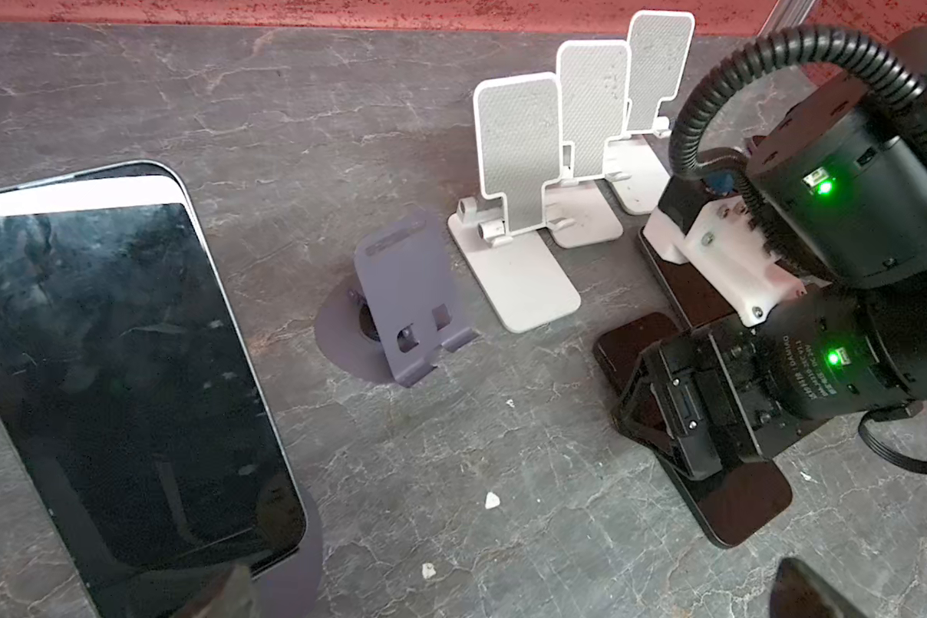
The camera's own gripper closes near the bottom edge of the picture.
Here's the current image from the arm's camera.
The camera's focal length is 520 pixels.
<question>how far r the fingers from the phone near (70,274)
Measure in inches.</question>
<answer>6.6 inches</answer>
